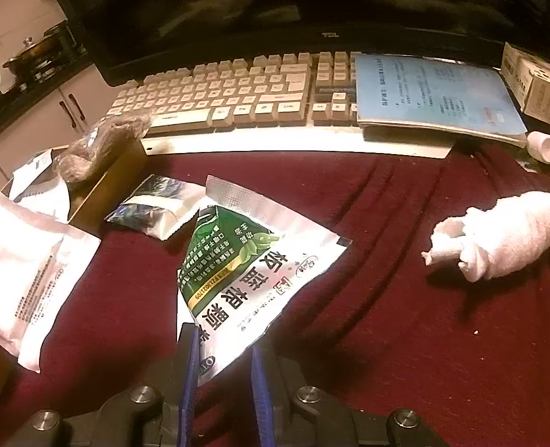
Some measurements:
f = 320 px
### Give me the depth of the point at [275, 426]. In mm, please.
69

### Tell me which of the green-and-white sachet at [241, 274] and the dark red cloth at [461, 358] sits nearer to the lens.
green-and-white sachet

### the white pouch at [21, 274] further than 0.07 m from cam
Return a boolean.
True

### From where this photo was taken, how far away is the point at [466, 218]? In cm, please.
15.7

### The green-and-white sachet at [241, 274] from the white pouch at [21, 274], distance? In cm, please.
11.1

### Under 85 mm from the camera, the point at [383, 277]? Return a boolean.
False

